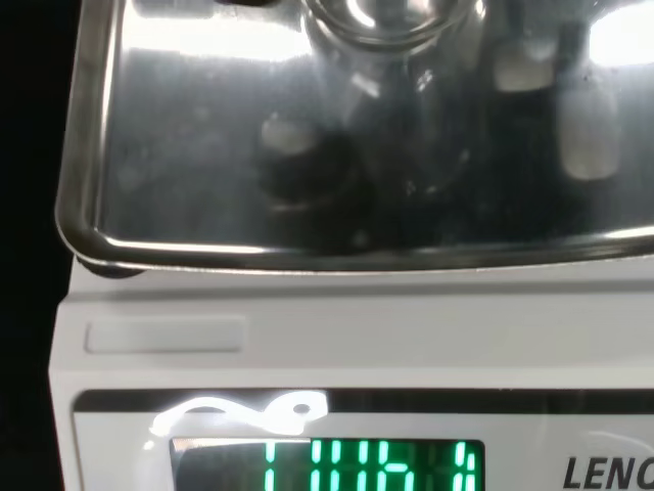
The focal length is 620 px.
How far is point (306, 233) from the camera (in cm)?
14.1
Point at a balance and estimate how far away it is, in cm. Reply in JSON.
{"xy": [369, 215], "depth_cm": 14.1}
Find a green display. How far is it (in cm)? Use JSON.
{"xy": [207, 464], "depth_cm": 15.7}
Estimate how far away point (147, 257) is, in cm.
14.2
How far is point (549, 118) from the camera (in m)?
0.15
